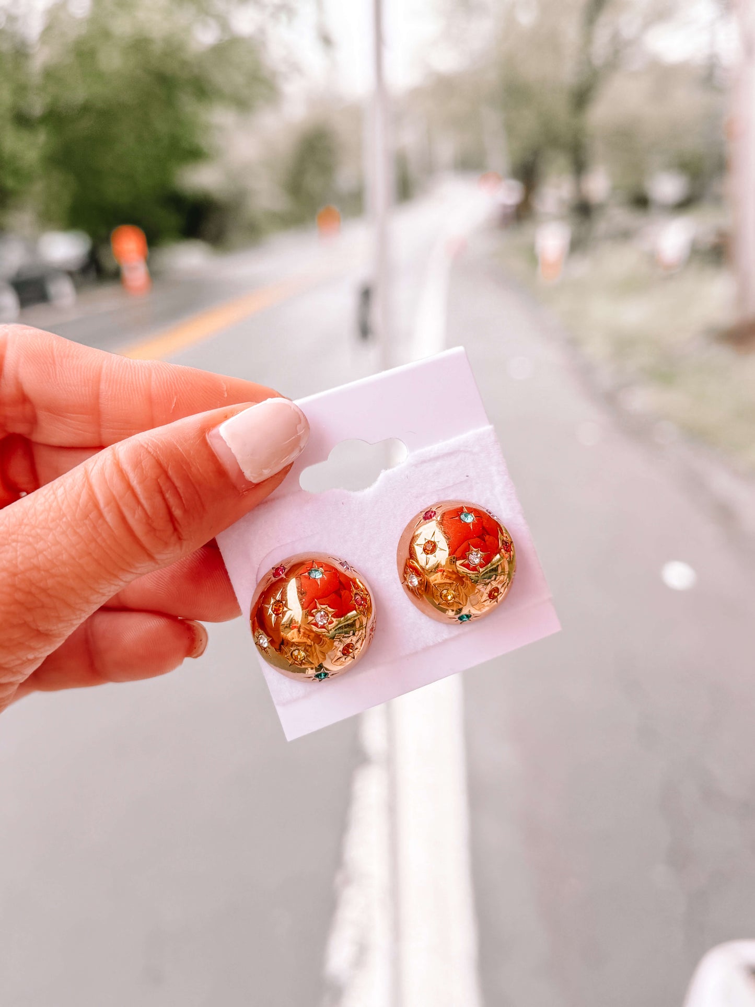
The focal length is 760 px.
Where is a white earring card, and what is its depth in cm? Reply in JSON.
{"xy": [378, 529], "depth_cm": 12.2}
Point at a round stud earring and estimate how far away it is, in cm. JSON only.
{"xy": [312, 616], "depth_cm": 11.0}
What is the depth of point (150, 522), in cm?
11.6
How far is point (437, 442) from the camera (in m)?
0.120
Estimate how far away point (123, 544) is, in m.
0.116
